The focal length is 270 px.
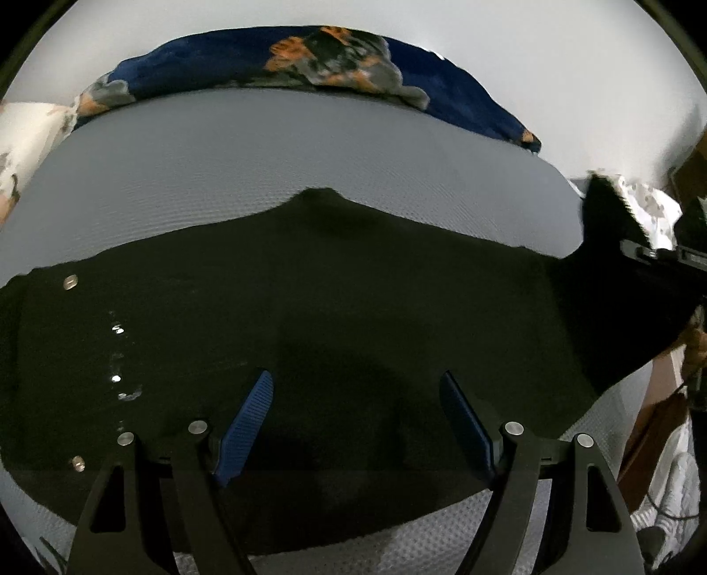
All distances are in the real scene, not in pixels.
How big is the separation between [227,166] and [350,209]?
0.139m

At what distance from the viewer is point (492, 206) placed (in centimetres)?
30.8

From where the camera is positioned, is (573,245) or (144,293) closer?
(144,293)

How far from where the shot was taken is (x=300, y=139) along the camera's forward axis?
0.895 feet

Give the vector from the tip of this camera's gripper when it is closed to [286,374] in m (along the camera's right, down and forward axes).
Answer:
(-0.040, 0.010, 0.023)

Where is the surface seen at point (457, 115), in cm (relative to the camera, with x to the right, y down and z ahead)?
(19.4, -34.7, 40.7)

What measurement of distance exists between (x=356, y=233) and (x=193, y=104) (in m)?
0.353

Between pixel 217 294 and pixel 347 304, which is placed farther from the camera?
pixel 347 304

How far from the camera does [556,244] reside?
1.061 ft

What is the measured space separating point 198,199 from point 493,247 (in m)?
0.292

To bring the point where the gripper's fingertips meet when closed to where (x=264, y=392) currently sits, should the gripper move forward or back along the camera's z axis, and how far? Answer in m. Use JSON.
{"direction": "back", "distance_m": 0.024}

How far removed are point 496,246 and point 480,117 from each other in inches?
14.21

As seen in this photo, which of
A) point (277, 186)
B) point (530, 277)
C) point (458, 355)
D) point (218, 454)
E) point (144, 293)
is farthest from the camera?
point (530, 277)

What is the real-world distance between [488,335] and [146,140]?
1.432ft

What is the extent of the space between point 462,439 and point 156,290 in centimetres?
19.2

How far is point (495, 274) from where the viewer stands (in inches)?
9.54

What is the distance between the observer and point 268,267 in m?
0.181

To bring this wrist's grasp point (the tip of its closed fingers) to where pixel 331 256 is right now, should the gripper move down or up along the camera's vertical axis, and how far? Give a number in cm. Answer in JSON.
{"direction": "up", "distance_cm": 6.5}

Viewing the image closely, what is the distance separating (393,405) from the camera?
0.523 feet

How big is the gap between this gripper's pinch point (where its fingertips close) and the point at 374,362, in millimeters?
43

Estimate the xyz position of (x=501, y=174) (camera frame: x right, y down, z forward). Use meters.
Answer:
(0.244, -0.206, 0.374)

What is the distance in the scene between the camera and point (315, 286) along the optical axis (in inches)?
7.27

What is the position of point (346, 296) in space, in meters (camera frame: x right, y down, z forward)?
(-0.006, -0.001, 0.188)

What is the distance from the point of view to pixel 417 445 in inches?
5.80

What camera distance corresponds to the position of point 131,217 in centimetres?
17.4

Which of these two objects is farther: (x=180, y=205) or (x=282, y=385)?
(x=180, y=205)

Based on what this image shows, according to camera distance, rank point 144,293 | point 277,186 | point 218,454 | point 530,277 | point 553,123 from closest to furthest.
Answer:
point 218,454 → point 144,293 → point 277,186 → point 530,277 → point 553,123
